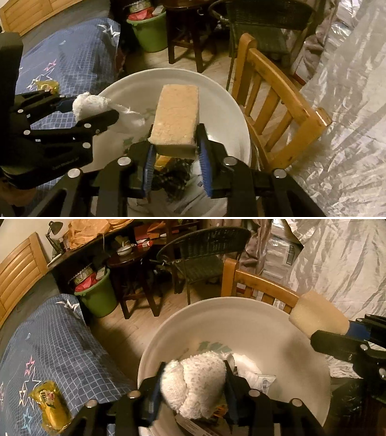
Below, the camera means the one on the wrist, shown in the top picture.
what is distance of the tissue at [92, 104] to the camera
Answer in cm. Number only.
16.8
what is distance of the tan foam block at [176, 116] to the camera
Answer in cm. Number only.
11.6
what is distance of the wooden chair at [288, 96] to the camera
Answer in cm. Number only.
23.8
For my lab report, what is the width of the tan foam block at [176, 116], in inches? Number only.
1.2
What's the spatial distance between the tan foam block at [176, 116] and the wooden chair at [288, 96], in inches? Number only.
8.7
